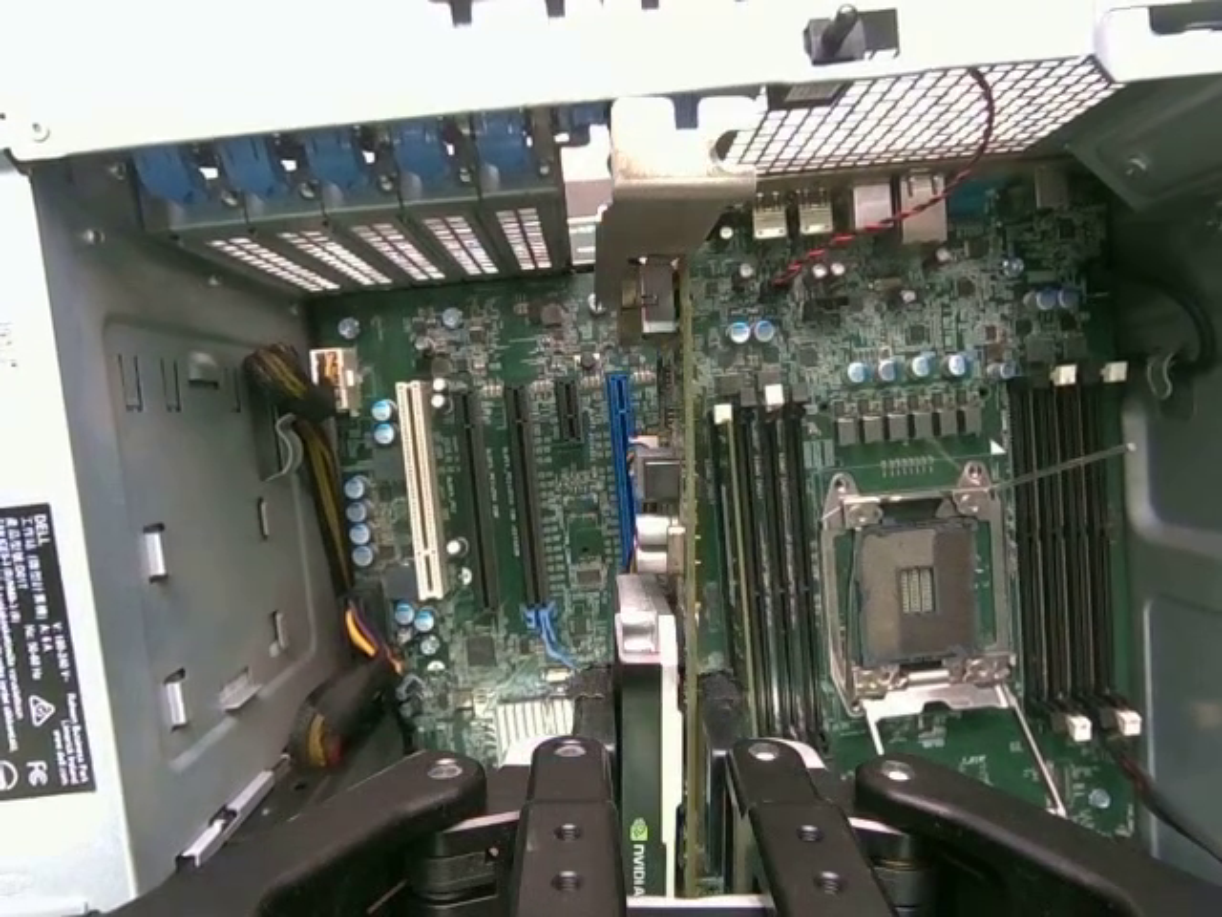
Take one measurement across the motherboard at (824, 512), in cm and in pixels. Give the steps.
True size: about 31.5 cm
Opposite edges: (351, 523), (1120, 506)
Size in pixels = sqrt((1120 - 351)^2 + (523 - 506)^2) = 769 px
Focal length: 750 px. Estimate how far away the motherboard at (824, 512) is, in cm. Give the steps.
Depth = focal length * true size / size in pixels = 750 * 31.5 / 769 = 30.7 cm
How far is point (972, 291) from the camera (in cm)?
30.3
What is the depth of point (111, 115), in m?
0.150
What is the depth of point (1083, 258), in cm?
30.4
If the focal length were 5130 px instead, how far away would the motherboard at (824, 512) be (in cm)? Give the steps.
Depth = focal length * true size / size in pixels = 5130 * 31.5 / 769 = 210.1 cm
